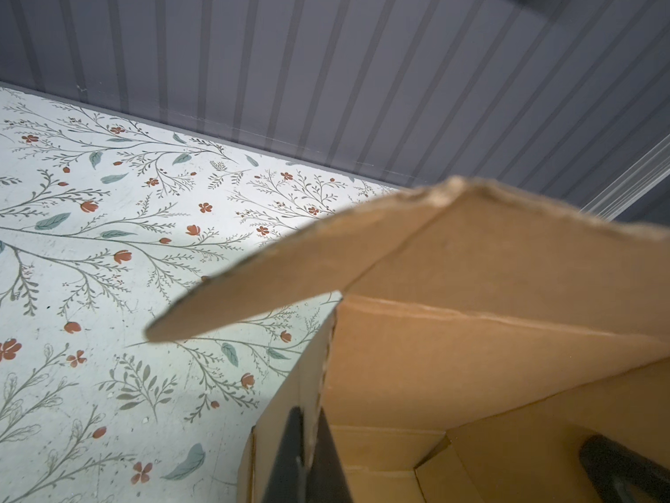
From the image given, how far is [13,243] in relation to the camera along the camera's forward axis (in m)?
0.233

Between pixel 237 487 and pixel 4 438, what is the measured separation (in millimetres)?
147

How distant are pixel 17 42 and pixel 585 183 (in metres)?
0.987

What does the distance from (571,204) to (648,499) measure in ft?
2.341

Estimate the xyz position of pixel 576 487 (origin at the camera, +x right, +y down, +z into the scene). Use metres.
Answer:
(0.109, 0.101, 0.148)

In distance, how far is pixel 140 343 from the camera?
8.90 inches

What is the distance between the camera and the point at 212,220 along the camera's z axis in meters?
0.340

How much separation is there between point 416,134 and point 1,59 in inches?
24.66

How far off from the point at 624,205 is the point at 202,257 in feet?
2.666

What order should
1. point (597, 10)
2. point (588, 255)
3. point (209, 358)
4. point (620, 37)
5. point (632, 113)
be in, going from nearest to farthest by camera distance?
point (588, 255)
point (209, 358)
point (597, 10)
point (620, 37)
point (632, 113)

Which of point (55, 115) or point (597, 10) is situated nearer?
point (55, 115)

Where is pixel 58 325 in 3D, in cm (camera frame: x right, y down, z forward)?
(-21.6, 5.4, 21.0)

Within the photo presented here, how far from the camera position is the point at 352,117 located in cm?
49.6

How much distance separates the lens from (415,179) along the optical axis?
1.973 feet

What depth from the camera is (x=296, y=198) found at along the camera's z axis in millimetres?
426

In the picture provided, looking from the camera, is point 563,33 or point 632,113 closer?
point 563,33

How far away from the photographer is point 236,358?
9.82 inches

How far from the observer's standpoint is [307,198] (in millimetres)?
435

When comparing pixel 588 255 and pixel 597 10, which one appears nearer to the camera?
pixel 588 255

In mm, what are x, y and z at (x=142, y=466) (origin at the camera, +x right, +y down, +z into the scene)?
(-126, 132, 182)

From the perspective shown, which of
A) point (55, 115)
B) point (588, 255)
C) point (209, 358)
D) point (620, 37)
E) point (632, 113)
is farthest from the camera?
point (632, 113)

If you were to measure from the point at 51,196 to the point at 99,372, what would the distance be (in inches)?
7.60

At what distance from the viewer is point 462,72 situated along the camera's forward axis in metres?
0.474
